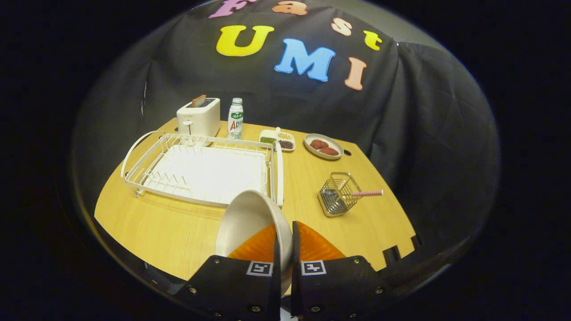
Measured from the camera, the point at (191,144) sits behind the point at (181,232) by 0.221 metres.
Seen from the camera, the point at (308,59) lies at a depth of 0.658 metres.
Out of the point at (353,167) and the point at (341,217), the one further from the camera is the point at (353,167).
